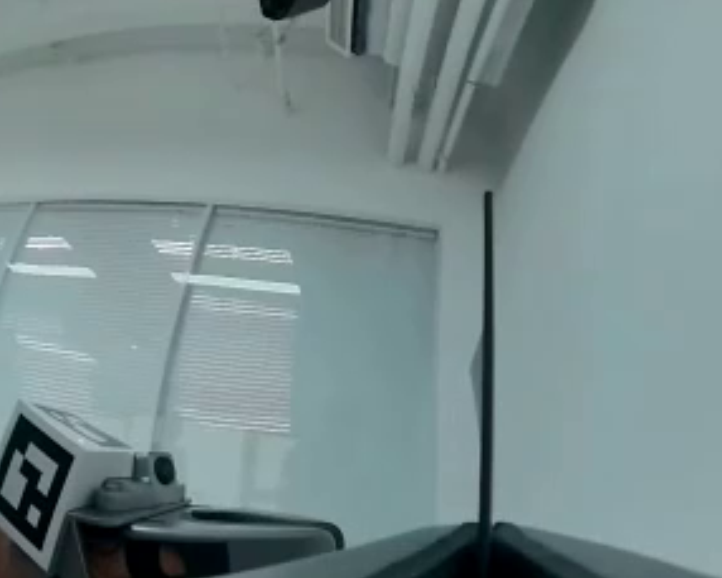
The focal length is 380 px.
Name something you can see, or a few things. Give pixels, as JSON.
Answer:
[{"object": "notebook", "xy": [485, 362]}]

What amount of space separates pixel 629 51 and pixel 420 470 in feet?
5.209

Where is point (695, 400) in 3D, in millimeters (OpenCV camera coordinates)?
(539, 174, 447)

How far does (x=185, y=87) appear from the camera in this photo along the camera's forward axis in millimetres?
2246

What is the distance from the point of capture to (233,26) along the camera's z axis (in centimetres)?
218.5

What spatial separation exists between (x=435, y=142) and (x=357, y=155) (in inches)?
16.53

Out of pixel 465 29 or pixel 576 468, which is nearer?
pixel 576 468

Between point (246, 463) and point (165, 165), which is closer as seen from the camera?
point (246, 463)

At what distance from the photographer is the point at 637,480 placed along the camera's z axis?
0.526m

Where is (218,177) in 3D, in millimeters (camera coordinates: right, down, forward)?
(-716, -548, 1950)

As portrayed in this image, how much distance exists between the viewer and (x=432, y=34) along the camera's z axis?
146.7cm

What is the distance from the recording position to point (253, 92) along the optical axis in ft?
7.339

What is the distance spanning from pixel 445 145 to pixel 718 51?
145.6cm

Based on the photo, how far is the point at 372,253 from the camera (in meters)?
1.800

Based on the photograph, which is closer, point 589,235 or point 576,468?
point 576,468

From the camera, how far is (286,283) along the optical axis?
1713 mm

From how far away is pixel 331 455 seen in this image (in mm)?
1381

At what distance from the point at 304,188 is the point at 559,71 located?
128.6 cm
